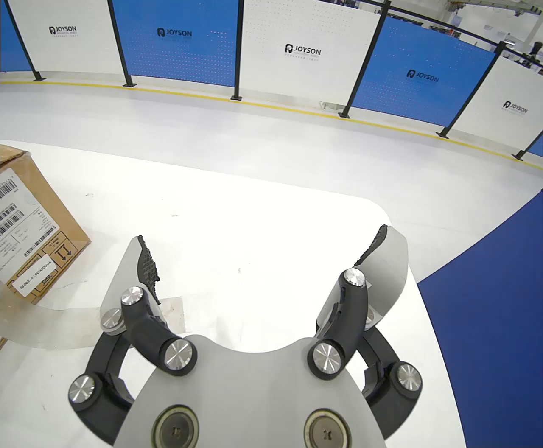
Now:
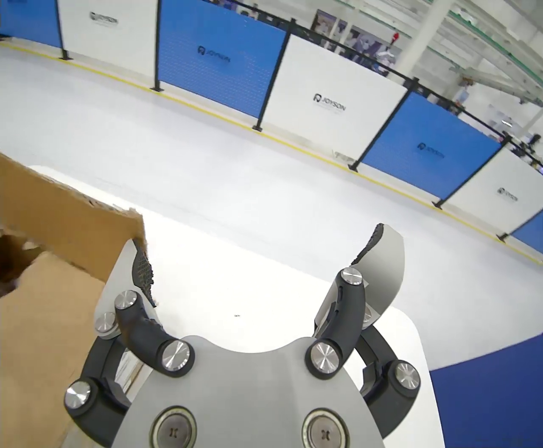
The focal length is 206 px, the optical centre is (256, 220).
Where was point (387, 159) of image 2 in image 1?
[378, 97]
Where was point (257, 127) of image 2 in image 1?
[235, 97]
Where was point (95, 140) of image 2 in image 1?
[80, 143]
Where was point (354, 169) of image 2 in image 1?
[346, 115]
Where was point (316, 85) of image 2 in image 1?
[284, 35]
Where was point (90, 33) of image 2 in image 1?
[55, 47]
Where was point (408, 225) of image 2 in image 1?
[411, 159]
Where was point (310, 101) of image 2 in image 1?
[282, 53]
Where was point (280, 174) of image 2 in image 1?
[265, 136]
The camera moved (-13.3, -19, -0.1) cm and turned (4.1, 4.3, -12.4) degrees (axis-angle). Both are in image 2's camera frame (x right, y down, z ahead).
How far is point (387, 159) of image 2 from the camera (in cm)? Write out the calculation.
In image 1: (378, 97)
Lens distortion: too large to triangulate
Depth by eye ≈ 253.6 cm
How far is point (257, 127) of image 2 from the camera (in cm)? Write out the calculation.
In image 1: (235, 97)
Lens distortion: small
Corrected for the turn = (235, 97) rotated by (-4.1, -4.3, 12.4) degrees = (245, 112)
Disparity in y = 112 - 127 = -15 px
Pixels from centre = 112 - 220 = -108 px
Depth = (focal length * move down - pixels from centre * move ahead) / disparity = (206 * (-19) - (-108) * (-0.1)) / (-15) = (-3914 - 10.8) / (-15) = -3924.8 / (-15) = 261.7 cm
